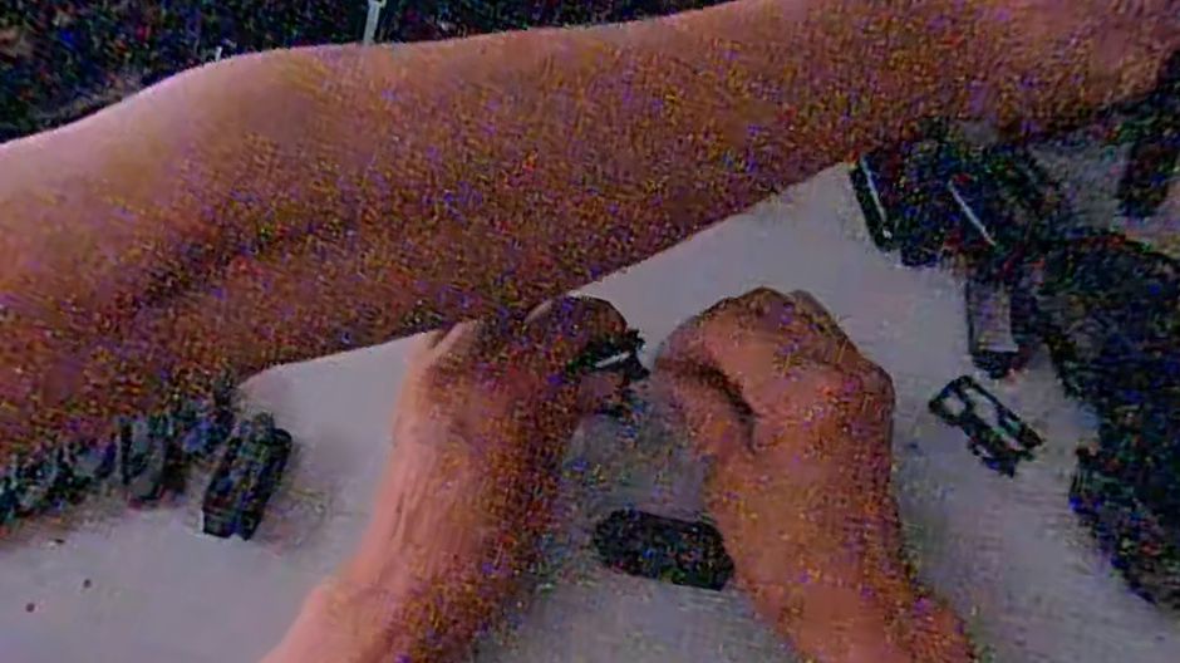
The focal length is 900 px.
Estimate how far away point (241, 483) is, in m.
0.367
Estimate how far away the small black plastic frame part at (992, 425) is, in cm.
35.5
